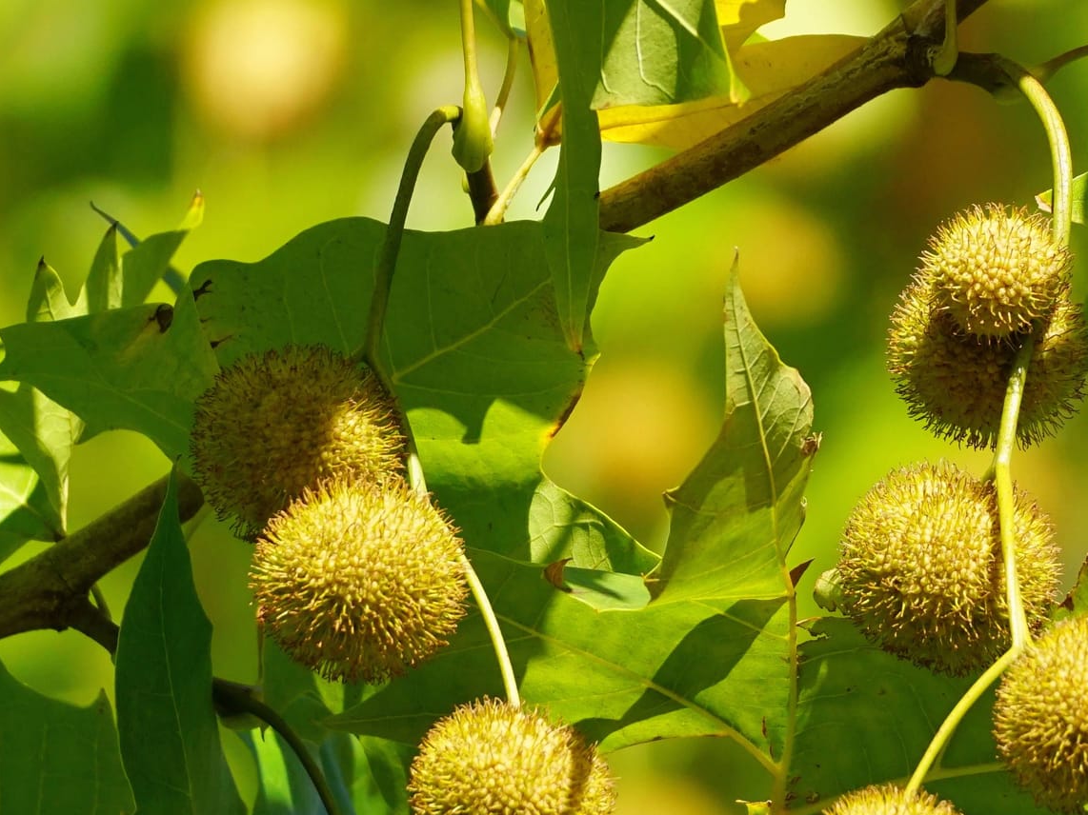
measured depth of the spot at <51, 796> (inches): 15.9
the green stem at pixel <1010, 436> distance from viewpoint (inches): 12.0
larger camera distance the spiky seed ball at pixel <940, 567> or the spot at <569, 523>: spot at <569, 523>
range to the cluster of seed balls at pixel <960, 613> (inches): 12.0
